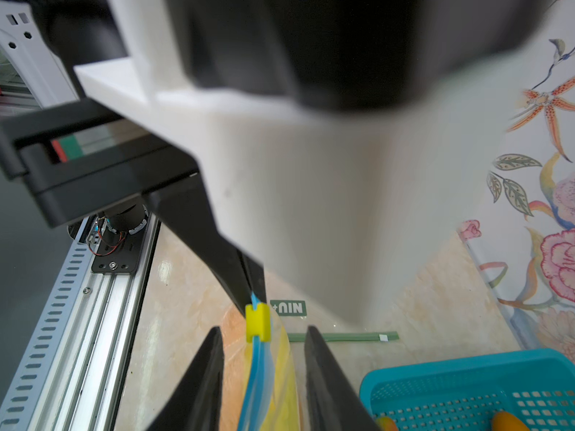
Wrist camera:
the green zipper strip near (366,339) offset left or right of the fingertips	0.172 metres to the right.
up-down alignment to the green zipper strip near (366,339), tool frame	0.303 metres down.
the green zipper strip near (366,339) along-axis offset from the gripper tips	0.224 metres.
